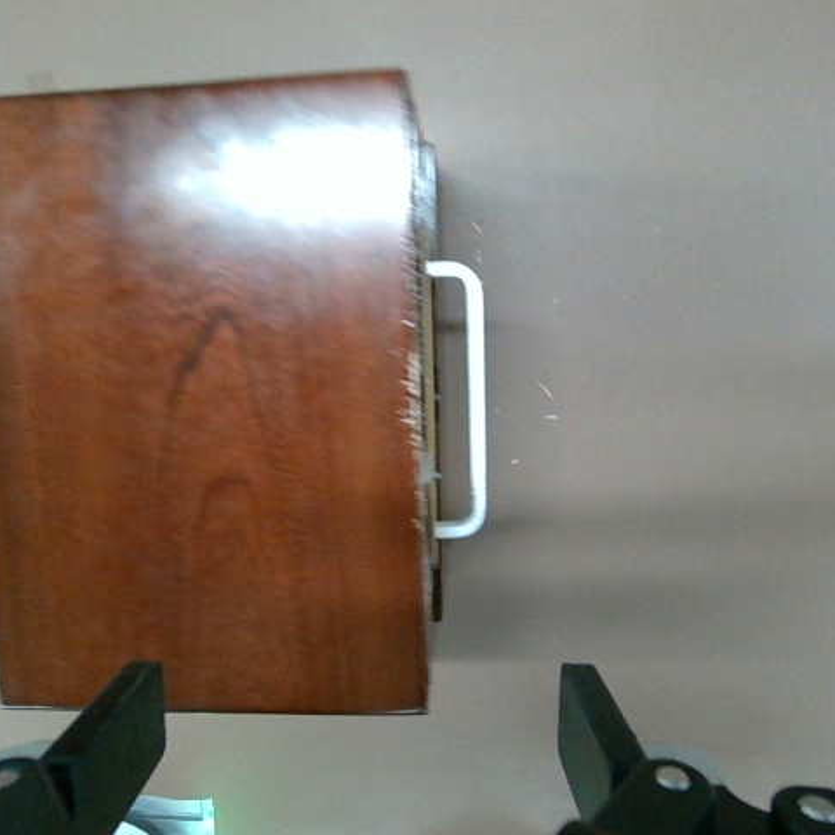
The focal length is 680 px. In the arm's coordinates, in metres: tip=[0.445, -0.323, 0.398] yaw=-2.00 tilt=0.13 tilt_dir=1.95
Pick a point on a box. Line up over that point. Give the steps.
Box: pixel (190, 383)
Going straight down, the gripper lands at: (420, 473)
Gap right in the picture ≈ -0.122 m
Gap up in the picture ≈ 0.049 m
Picture right, in the arm's axes = (cos(yaw), sin(yaw)) = (cos(-2.00), sin(-2.00)) = (-0.416, -0.909)
Picture up, in the arm's axes = (-sin(yaw), cos(yaw)) = (0.909, -0.416)
Move = gap right × picture right + gap up × picture up = -0.122 × (-0.416, -0.909) + 0.049 × (0.909, -0.416) = (0.095, 0.091) m
New position = tip + move = (0.445, -0.323) + (0.095, 0.091) = (0.540, -0.232) m
Distance to move = √(0.095² + 0.091²) = 0.132 m
Lined up to begin with (within 0.02 m)? 0.132 ≥ 0.02, so no
